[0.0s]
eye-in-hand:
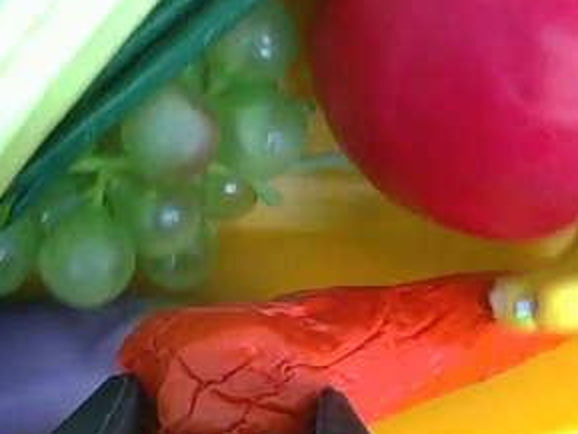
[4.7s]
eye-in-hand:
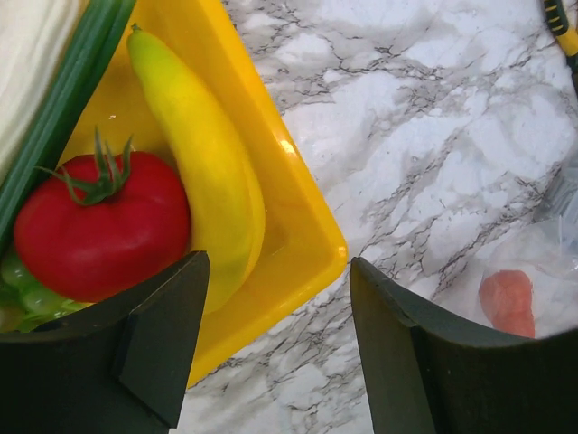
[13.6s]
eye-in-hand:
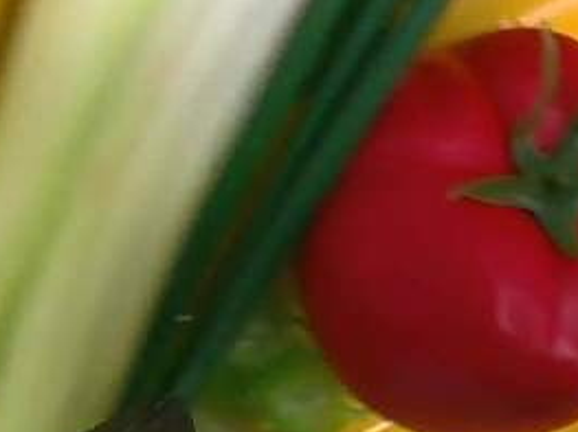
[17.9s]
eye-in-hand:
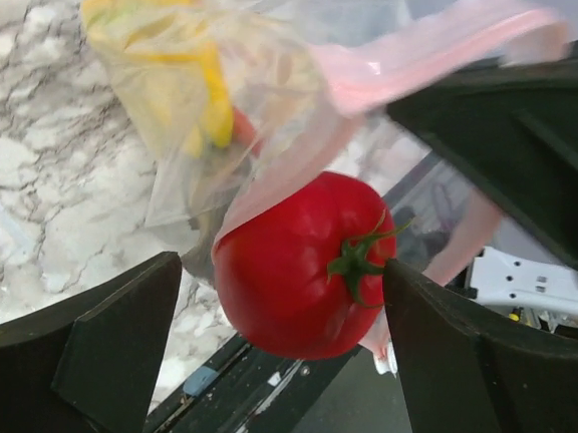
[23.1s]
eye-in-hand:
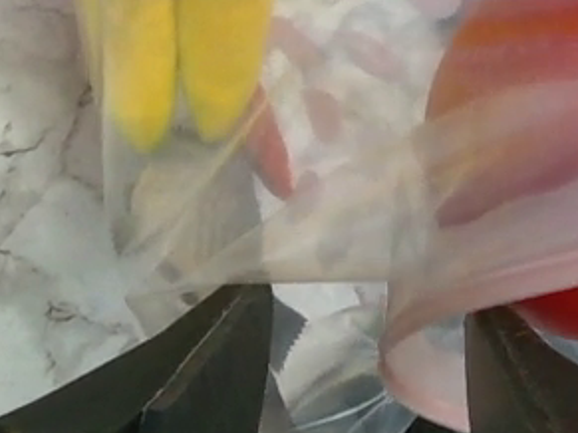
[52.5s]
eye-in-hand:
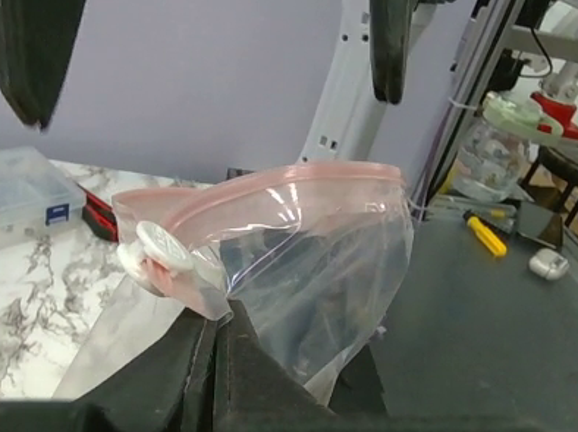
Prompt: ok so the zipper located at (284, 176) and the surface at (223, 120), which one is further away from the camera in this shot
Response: surface at (223, 120)

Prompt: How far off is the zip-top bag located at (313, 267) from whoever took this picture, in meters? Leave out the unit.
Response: 0.16

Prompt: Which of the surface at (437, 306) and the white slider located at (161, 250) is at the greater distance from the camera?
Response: surface at (437, 306)

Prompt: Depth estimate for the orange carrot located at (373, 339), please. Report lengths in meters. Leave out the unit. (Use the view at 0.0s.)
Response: 0.15

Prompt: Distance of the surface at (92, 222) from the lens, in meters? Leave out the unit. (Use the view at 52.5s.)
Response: 0.66

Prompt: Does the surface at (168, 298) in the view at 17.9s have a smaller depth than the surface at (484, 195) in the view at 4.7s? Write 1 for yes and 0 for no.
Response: 1

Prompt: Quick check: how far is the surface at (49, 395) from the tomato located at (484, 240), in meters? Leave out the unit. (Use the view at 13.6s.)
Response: 0.08

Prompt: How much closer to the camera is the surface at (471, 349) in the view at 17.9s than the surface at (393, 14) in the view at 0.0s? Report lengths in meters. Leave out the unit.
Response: 0.06

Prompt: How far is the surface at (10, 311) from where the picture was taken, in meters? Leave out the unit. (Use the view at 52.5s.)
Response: 0.52

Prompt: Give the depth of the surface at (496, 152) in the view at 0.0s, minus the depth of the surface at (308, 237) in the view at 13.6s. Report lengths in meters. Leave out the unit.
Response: -0.03

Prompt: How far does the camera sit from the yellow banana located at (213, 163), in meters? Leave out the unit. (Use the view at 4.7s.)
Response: 0.18

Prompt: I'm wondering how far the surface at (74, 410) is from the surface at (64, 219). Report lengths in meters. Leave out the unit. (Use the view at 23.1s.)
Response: 0.26

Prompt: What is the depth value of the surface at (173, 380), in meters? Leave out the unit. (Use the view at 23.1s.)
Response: 0.10

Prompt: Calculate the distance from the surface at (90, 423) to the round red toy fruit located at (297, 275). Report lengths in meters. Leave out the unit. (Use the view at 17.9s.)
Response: 0.08

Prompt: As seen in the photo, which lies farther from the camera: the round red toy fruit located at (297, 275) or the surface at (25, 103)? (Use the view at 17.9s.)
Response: surface at (25, 103)

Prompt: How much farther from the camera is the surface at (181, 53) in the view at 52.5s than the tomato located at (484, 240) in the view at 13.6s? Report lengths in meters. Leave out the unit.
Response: 0.63

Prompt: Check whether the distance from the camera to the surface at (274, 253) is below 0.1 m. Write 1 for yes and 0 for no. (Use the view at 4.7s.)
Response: 0

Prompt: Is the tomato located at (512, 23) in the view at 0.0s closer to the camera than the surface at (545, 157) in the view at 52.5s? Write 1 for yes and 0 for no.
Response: 1

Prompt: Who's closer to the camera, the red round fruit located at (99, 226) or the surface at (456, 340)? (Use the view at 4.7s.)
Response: surface at (456, 340)

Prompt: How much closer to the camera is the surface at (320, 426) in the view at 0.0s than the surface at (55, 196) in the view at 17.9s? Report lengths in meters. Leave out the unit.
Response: 0.21

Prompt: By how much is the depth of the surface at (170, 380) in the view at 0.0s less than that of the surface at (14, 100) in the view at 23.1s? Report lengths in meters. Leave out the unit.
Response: 0.19

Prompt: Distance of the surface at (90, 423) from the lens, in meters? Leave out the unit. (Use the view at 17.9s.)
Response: 0.09

